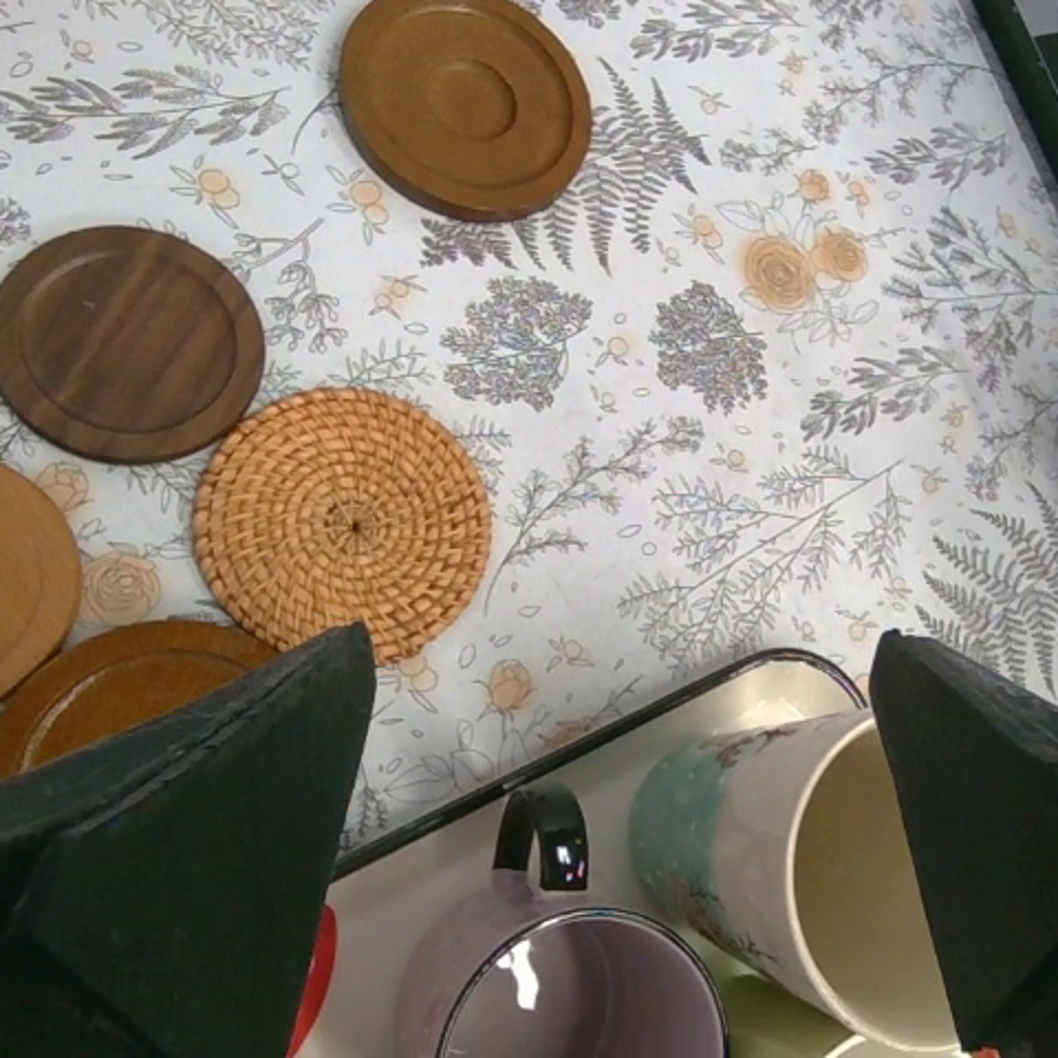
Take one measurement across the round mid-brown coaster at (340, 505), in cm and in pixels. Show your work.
Physical size ≈ 10.6 cm
Edges: (197, 503), (490, 541)
Size in pixels = √((490 − 197)² + (541 − 503)²) = 295 px
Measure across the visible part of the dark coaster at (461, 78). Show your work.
Physical size ≈ 10.7 cm
Edges: (344, 110), (589, 110)
Size in pixels = 589 − 344 = 245 px
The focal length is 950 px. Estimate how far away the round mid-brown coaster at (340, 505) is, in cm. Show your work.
Distance = focal length × physical size ÷ size in pixels = 950 × 10.6 ÷ 295 = 34.1 cm
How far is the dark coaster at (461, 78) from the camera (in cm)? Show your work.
Distance = focal length × physical size ÷ size in pixels = 950 × 10.7 ÷ 245 = 41.5 cm
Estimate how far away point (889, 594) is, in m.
0.446
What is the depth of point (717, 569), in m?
0.415
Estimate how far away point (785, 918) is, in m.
0.243
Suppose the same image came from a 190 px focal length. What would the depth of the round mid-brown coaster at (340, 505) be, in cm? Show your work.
Distance = focal length × physical size ÷ size in pixels = 190 × 10.6 ÷ 295 = 6.8 cm
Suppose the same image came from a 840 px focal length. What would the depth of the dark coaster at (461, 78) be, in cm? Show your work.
Distance = focal length × physical size ÷ size in pixels = 840 × 10.7 ÷ 245 = 36.7 cm
